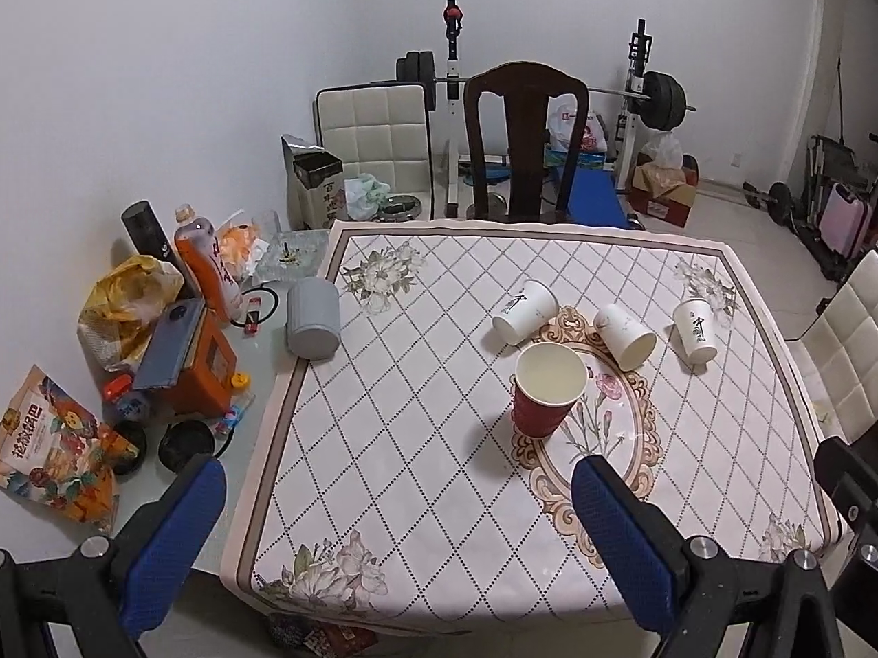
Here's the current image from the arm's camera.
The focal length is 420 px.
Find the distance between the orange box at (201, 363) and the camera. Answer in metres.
0.533 m

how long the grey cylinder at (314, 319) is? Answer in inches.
5.2 in

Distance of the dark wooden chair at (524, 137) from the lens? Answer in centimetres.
124.8 cm

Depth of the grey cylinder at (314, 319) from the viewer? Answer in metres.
0.603 m

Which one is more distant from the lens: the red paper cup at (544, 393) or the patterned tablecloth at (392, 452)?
the patterned tablecloth

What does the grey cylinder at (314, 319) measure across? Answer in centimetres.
8.0 cm

